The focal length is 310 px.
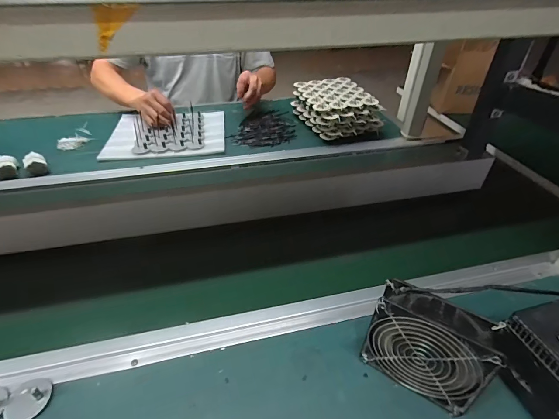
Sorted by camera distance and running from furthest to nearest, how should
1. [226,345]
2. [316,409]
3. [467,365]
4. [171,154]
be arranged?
[171,154], [226,345], [316,409], [467,365]

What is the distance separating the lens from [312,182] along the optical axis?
756mm

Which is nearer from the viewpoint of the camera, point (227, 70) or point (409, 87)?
point (409, 87)

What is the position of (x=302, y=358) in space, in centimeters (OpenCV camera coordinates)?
(2.9, 18.8, 39.1)

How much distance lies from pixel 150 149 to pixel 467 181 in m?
0.758

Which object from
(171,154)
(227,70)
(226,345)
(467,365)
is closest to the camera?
(467,365)

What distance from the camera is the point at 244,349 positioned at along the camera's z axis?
0.402 m

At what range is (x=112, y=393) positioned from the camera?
364 millimetres

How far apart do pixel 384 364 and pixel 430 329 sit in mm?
96

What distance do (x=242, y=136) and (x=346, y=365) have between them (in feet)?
2.198

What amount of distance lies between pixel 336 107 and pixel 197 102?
58.9 centimetres

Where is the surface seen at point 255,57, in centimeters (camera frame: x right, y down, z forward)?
(-9.0, -57.4, 116.9)

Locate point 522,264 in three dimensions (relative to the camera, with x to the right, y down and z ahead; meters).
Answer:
(0.409, 0.093, 0.523)

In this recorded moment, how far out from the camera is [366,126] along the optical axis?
34.45 inches

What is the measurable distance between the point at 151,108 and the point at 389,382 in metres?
0.862

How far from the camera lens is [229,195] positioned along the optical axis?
78.2cm

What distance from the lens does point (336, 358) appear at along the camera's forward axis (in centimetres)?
38.9

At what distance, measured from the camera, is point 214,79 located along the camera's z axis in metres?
1.133

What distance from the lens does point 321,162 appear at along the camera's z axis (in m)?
0.833

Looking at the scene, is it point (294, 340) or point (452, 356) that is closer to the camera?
point (452, 356)

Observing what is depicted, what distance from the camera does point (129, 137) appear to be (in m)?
0.855

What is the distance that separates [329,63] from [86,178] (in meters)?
0.813

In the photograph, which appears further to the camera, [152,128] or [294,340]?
[152,128]
